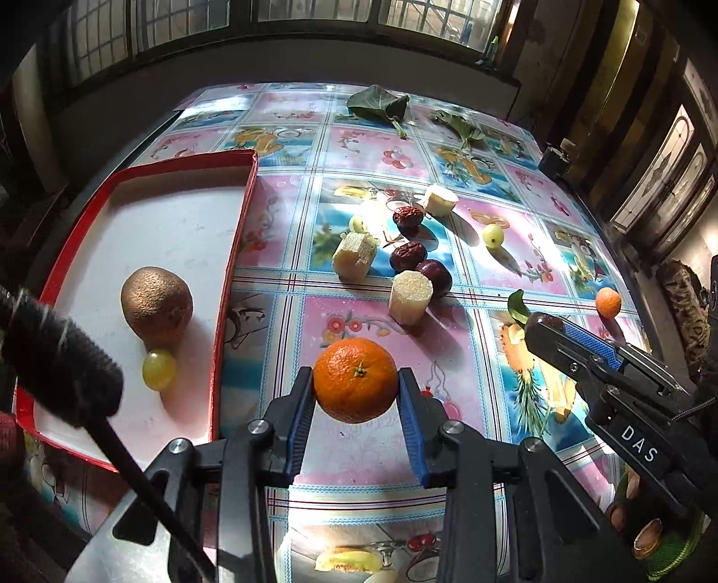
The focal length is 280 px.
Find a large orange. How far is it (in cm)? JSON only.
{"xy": [355, 373], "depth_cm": 10.3}
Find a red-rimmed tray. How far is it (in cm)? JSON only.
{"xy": [175, 215], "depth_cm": 21.9}
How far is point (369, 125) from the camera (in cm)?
37.1
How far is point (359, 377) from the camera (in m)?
0.10
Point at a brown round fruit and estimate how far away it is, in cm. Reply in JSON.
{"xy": [155, 298], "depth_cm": 13.0}
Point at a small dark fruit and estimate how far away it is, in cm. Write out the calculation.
Position in the image: (432, 270)
Endpoints: (425, 260), (447, 293)
Size in the image = √((447 − 425)² + (293 − 260)²) = 40 px
Actual size ≈ 2.9 cm
Distance from the camera = focal length × actual size / size in the image = 280 × 2.9 / 40 = 20.3 cm
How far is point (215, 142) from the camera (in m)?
0.31
